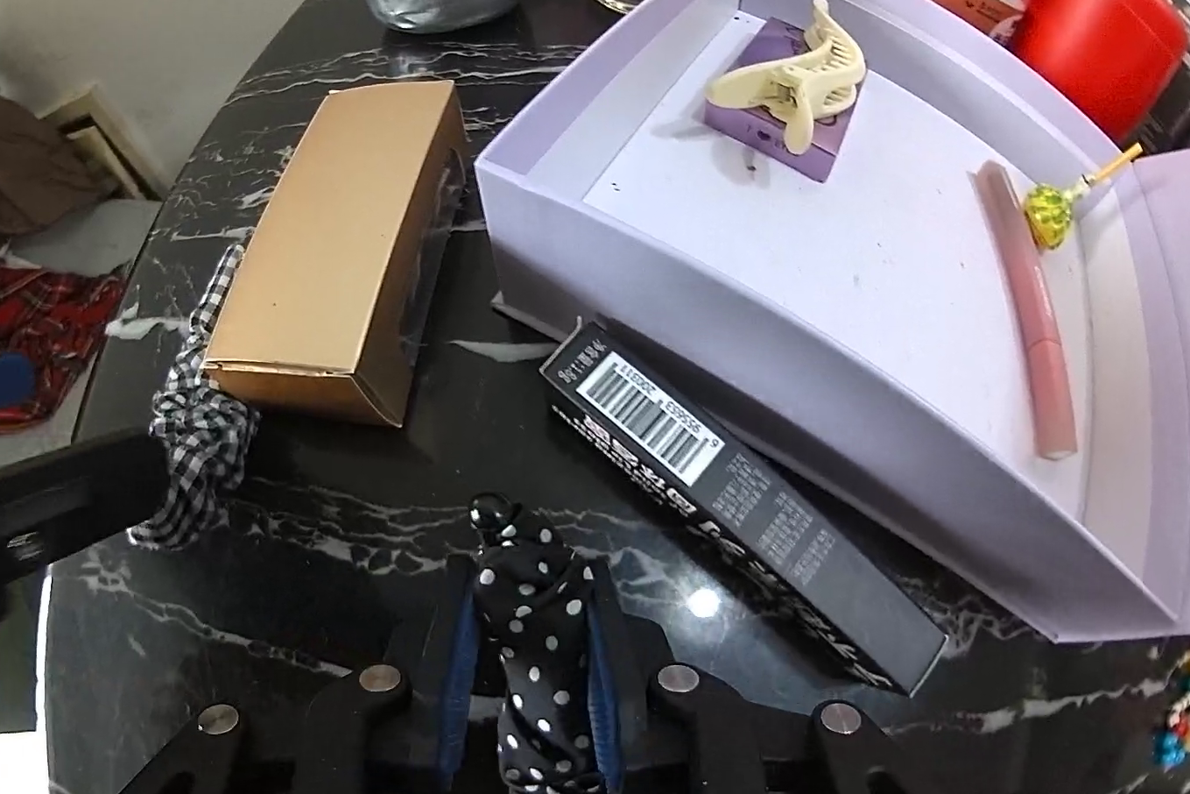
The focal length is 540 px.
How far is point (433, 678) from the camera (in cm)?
7.8
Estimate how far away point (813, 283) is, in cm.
14.5
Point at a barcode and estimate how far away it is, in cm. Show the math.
Position in the image: (616, 385)
Opposite edges: (595, 369), (707, 464)
Apparent span = √((707 - 595)² + (464 - 369)²) = 147 px
Physical span ≈ 3.2 cm
Distance = focal length × physical span / apparent span = 540 × 3.2 / 147 = 11.8 cm
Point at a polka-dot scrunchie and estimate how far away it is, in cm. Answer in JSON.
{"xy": [532, 591], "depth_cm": 10.5}
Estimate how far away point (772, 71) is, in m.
0.13
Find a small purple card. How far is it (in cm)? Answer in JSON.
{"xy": [756, 128], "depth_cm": 15.4}
